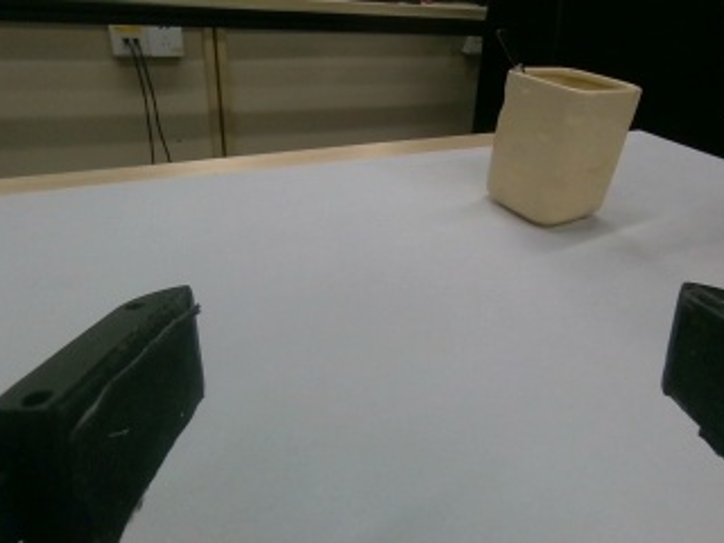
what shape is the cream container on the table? it's a squarish container with rounded corners that narrows toward the bottom.
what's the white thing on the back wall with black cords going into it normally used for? plugging in electrical devices
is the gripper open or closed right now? the gripper is open, with its two dark fingers spread apart.
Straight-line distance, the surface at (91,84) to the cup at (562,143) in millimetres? 1290 mm
